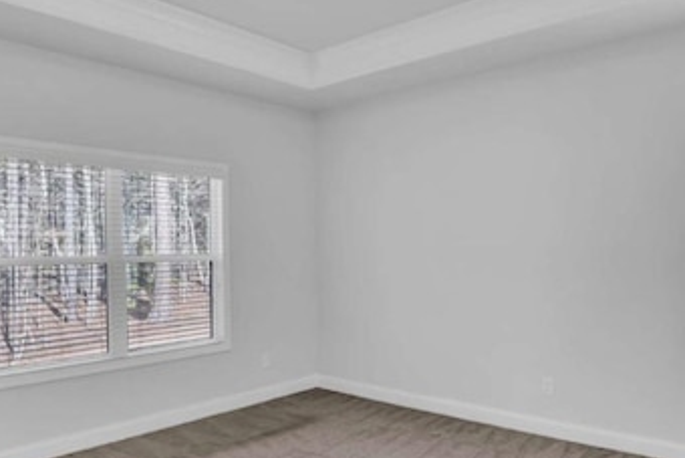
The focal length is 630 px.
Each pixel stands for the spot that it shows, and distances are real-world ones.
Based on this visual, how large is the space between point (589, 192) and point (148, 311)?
3.20 metres

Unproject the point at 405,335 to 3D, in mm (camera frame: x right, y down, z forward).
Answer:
(531, 890, 5212)

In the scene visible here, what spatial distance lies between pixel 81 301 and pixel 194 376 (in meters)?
1.08

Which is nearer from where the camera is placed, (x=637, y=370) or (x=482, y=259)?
(x=637, y=370)

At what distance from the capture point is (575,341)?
421 centimetres

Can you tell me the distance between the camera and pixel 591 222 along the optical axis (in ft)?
13.6

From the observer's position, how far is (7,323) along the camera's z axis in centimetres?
392

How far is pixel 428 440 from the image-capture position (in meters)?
4.28

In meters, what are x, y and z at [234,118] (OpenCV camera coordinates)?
(-0.87, -0.90, 5.25)

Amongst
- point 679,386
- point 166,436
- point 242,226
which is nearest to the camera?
point 679,386

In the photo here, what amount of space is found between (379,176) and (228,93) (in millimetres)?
1404

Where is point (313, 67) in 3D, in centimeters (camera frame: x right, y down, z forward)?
(-22, -126, 506)

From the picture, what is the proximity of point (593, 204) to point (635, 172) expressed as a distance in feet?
1.08

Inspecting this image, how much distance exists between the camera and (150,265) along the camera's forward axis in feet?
15.4

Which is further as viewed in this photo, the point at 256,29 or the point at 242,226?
the point at 242,226

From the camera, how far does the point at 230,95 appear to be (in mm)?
5215

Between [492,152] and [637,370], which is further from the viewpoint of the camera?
[492,152]

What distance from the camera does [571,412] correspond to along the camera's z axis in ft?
13.9

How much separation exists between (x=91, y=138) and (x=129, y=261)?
2.88 feet

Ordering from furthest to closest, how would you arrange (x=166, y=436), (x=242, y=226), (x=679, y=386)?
1. (x=242, y=226)
2. (x=166, y=436)
3. (x=679, y=386)

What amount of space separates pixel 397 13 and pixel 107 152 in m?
2.15

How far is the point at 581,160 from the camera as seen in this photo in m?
4.21

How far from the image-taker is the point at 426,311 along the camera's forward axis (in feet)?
16.7
